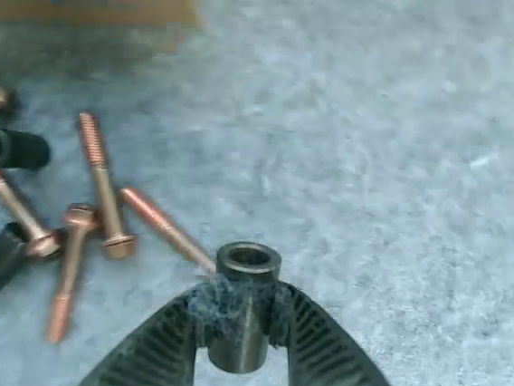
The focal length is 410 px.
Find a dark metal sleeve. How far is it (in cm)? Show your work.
Location: (3, 149)
Edges: (11, 168), (16, 132)
Size in the image = sqrt((16 - 11)^2 + (168 - 132)^2) = 36 px
Actual size: about 1.6 cm
Depth = focal length * actual size / size in the image = 410 * 1.6 / 36 = 18.2 cm
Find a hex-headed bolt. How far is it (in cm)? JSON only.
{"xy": [45, 245], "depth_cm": 20.1}
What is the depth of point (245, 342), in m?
0.112
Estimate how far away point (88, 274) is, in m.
0.212
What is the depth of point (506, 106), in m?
0.194
